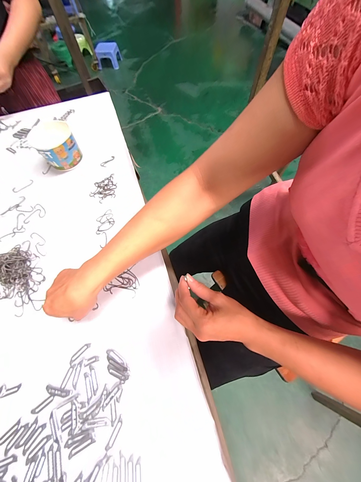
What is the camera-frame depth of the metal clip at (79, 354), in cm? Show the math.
Edges: (69, 364), (90, 343)
True size parallel to the image plane ≈ 4.8 cm
Size in pixels = √((90 - 69)² + (364 - 343)²) = 30 px
Focal length ≈ 190 px
Depth = focal length · true size / size in pixels = 190 · 4.8 / 30 = 30.4 cm
